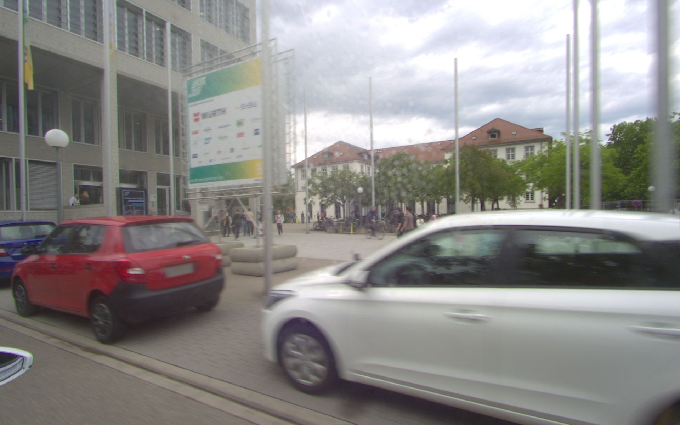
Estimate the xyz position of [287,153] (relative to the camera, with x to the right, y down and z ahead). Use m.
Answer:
(-1.37, -1.62, 8.97)

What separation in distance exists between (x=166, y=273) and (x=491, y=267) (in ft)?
12.3

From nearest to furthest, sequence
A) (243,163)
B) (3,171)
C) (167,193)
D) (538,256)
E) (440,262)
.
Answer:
(538,256) < (440,262) < (243,163) < (3,171) < (167,193)

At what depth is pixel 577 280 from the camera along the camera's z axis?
3102mm

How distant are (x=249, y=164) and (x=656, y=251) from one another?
8111 millimetres

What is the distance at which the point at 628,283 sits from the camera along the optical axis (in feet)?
9.26

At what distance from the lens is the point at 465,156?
23.9 metres

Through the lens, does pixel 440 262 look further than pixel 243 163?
No

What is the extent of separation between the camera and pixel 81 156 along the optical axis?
22.3m

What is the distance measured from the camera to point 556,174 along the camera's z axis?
20525 mm

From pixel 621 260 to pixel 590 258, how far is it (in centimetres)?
22

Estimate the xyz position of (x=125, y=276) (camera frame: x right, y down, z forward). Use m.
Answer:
(-2.53, 0.65, 4.09)

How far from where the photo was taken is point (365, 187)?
91.1 ft

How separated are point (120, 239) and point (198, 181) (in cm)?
573

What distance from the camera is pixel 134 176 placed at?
30552 mm

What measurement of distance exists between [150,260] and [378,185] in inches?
960

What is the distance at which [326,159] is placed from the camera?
70.3 m

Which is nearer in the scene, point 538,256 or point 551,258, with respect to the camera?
point 538,256

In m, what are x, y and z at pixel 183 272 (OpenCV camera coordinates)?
(-2.07, 0.68, 4.58)

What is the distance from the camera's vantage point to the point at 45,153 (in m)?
20.7

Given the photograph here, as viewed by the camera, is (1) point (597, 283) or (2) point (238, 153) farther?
(2) point (238, 153)

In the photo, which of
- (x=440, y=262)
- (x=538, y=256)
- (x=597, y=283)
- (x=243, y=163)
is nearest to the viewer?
(x=538, y=256)

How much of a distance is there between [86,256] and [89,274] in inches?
11.1
